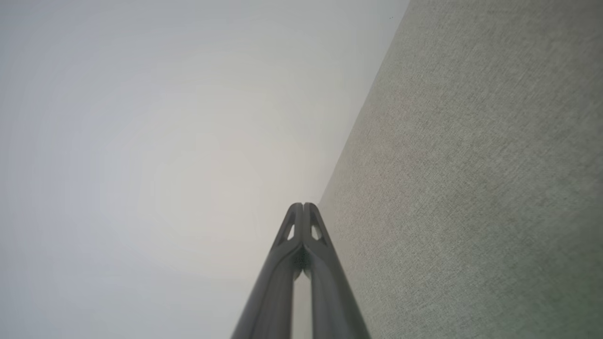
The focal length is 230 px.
- Which one is more in the foreground, the spot at pixel column 315, row 59 or the spot at pixel column 387, row 177?
- the spot at pixel column 387, row 177
- I want to know how far the spot at pixel column 315, row 59 is from the spot at pixel column 211, row 46.
- 21 cm
- From this vantage point, how far off is the spot at pixel column 211, row 46?
- 45 cm
